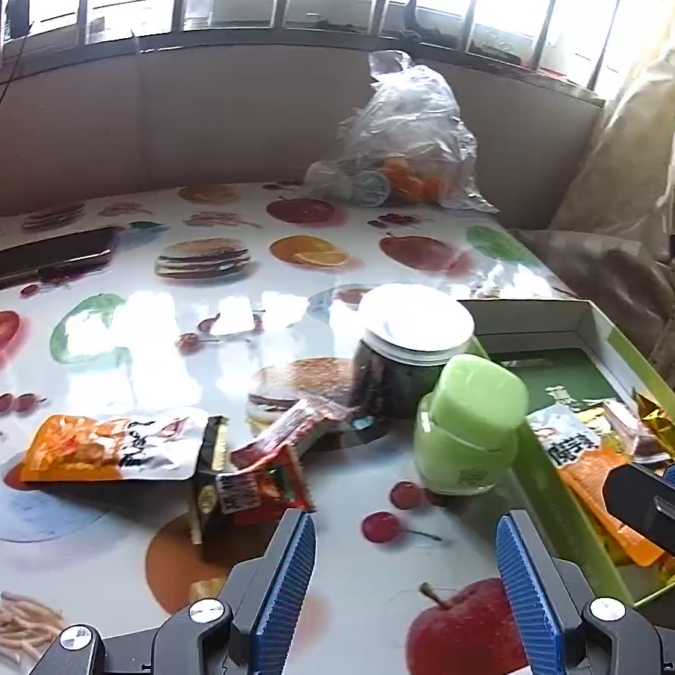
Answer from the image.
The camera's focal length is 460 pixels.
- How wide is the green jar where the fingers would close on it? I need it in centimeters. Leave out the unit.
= 5.4
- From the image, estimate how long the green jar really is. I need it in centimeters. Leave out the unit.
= 7.6
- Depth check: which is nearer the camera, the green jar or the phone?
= green jar
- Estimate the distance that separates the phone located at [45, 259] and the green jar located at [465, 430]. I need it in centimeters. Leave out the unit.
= 44.5
